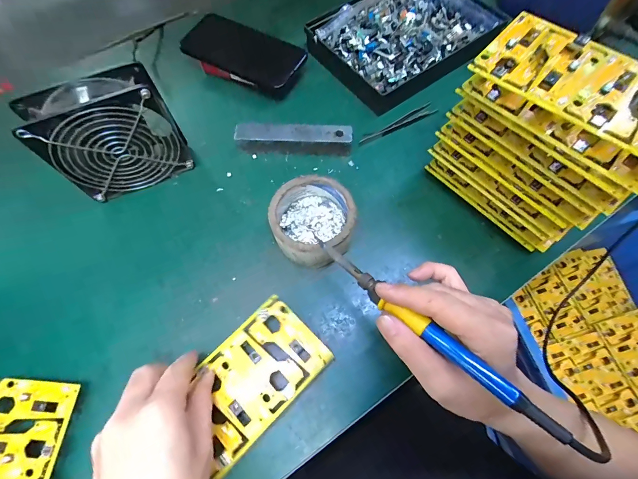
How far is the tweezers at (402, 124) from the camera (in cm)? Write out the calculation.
Opposite edges: (358, 143), (430, 109)
Real span across the line of sight ≈ 10.0 cm
Span in pixels = √((430 - 358)² + (143 - 109)²) = 80 px
Focal length ≈ 320 px
Distance = focal length × real span / span in pixels = 320 × 10.0 / 80 = 40.0 cm
